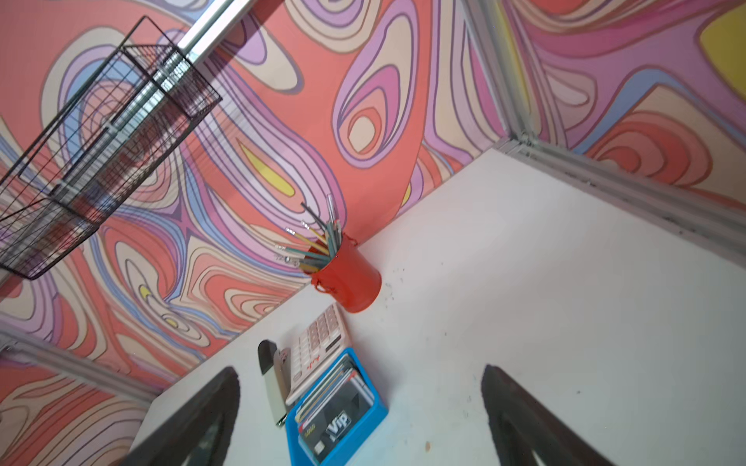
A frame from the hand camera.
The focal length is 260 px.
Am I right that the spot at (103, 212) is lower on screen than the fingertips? No.
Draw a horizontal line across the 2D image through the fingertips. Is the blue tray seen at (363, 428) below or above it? The blue tray seen at (363, 428) appears below the fingertips in the 2D image.
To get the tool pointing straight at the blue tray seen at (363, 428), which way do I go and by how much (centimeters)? 0.9 cm to the right and 24.2 cm down, roughly.
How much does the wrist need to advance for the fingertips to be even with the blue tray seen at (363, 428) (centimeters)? It's 11.5 cm.
